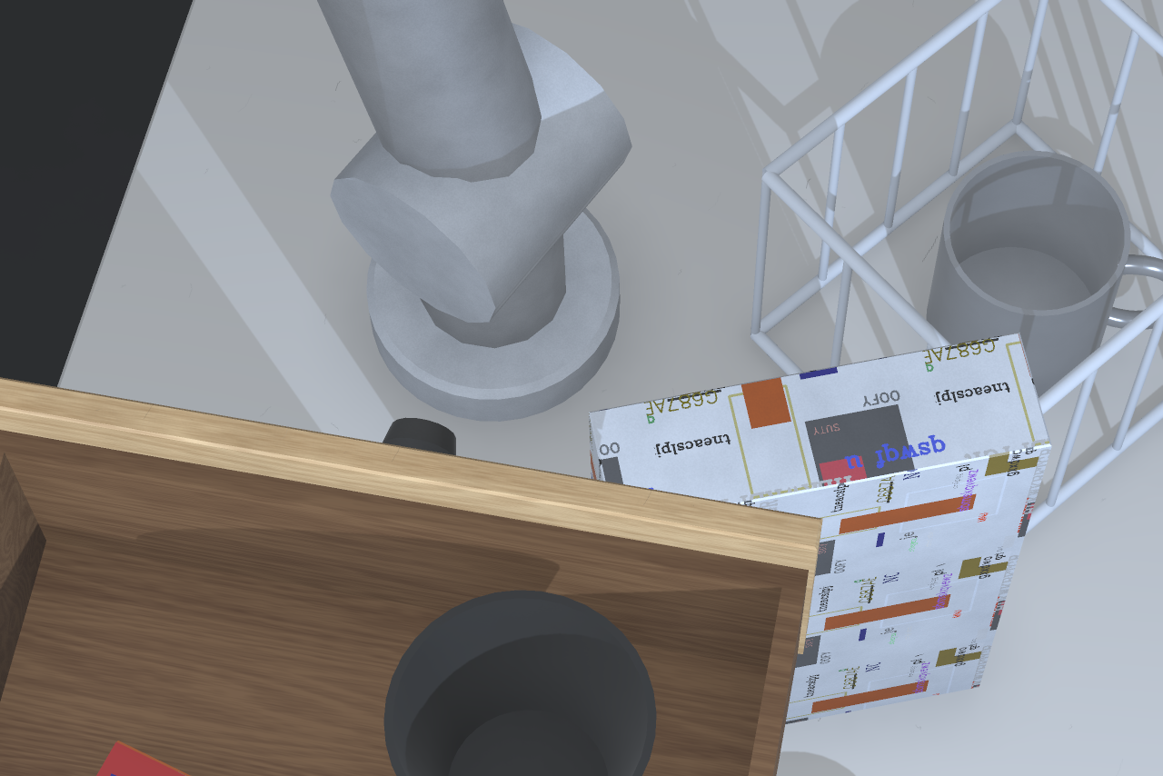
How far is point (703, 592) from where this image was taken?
1.064 meters

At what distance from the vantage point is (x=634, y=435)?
1.240 meters

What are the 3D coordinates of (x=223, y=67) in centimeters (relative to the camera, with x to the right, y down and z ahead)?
(-19.5, -17.4, 166.1)

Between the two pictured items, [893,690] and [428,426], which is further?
[893,690]

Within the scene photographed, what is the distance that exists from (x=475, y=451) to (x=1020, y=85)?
343mm

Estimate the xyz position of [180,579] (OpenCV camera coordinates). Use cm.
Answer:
(-15.0, 7.1, 114.0)

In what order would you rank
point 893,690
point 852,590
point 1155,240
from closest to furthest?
point 852,590 → point 893,690 → point 1155,240

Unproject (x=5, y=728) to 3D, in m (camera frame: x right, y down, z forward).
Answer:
(-0.210, 0.124, 1.117)

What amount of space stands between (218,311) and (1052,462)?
0.439m

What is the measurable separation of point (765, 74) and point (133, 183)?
345mm

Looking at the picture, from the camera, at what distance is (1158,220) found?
63.44 inches

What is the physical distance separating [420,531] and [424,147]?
1.177ft

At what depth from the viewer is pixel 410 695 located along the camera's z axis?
3.436ft

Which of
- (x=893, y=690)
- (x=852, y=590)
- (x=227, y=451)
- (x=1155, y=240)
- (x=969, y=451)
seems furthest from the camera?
(x=1155, y=240)

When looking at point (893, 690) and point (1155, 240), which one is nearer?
point (893, 690)

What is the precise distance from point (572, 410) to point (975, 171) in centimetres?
24.0

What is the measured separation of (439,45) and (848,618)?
1.033ft

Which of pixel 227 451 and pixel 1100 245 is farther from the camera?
pixel 1100 245

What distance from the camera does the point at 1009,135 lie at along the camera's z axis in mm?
1627

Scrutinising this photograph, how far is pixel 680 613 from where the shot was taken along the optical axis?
3.567 feet

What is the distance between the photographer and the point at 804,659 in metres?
1.415

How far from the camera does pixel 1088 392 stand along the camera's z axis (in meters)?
1.411

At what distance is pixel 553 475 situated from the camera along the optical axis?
1.042m
